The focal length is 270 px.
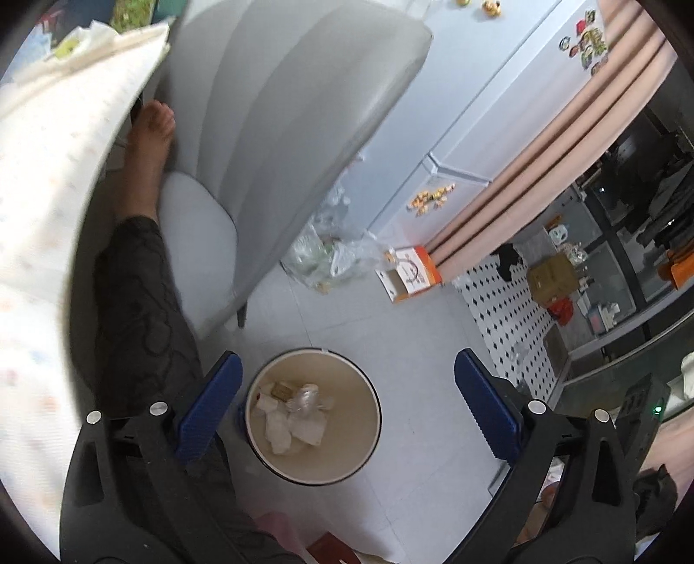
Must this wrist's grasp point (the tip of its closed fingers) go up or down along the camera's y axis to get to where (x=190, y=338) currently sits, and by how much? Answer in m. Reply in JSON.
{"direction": "down", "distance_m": 0.044}

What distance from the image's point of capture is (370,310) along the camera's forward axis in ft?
3.554

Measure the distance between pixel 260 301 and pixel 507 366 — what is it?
1416mm

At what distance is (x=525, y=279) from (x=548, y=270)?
9.90 inches

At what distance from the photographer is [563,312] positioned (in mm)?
1939

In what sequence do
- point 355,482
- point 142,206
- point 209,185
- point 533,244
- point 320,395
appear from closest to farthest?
1. point 142,206
2. point 209,185
3. point 320,395
4. point 355,482
5. point 533,244

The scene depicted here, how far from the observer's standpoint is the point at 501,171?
0.909 metres

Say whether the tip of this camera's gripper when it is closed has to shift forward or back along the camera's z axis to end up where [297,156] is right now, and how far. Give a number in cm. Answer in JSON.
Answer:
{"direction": "forward", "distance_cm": 16.2}

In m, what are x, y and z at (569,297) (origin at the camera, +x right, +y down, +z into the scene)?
(2.164, 0.195, 1.915)

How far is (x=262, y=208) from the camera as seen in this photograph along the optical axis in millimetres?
359

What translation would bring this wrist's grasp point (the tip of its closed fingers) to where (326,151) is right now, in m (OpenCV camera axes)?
(-0.020, -0.163, 0.120)

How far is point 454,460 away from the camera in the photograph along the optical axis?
882 mm

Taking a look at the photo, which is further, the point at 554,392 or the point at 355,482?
the point at 554,392

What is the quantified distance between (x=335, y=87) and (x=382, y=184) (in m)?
0.661

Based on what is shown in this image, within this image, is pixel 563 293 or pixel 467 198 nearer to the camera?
pixel 467 198

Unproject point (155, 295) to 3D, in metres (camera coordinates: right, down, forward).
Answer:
(-0.232, 0.022, 0.262)

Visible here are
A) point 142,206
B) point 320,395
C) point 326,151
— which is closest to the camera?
point 326,151

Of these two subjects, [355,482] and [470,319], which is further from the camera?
[470,319]

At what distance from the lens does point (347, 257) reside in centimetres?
85.8

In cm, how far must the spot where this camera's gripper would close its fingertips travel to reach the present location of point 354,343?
86.6

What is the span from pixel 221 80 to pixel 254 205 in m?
0.257

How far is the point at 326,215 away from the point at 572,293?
2.468 meters

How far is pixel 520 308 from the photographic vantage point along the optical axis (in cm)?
175.5

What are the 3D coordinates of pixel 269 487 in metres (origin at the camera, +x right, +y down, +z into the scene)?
(-0.228, 0.621, 0.583)

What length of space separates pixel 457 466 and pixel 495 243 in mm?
1004

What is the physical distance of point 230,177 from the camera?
439 millimetres

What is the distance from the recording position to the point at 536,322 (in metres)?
1.806
